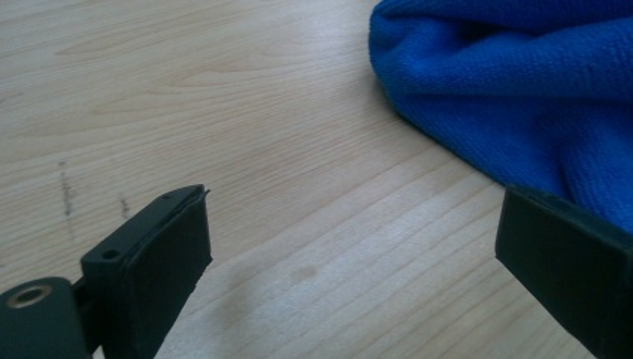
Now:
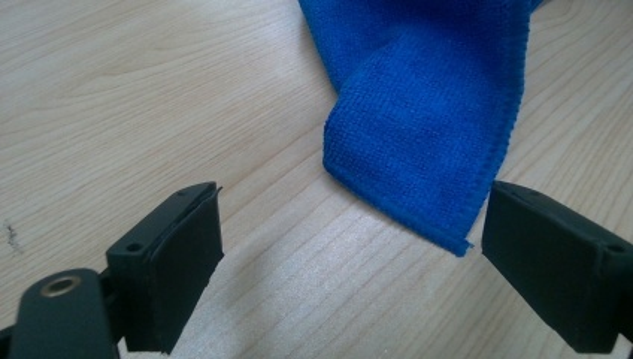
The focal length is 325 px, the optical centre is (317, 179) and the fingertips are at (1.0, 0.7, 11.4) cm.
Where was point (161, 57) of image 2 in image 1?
[266, 62]
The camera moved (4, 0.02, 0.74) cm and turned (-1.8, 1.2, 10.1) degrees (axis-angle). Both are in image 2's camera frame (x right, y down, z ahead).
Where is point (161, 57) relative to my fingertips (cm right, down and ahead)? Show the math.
Same point in image 1: (266, 62)
Lens distortion: small
Without the rotation = (266, 62) rotated by (1.8, -1.2, -10.1) degrees = (237, 61)
Parallax in x = 237 - 161 = 76 px
Pixels from centre = 237 - 317 = -80 px
Depth = (focal length × move right - pixels from centre × move ahead) / parallax = (325 × 4 - (-80) × 0.74) / 76 = (1300 - (-59.2)) / 76 = 1359.2 / 76 = 17.9 cm
Right of the camera = (x - centre x) × depth / focal length = (161 - 317) × 17.9 / 325 = -8.6 cm
Down from the camera = (y - centre y) × depth / focal length = (57 - 179) × 17.9 / 325 = -6.7 cm
From the fingertips = (right, down, depth) - fingertips = (-8.6, -6.7, 17.9) - (1.0, 0.7, 11.4) = (-9.6, -7.4, 6.5) cm
Is that point where the fingertips would close? no
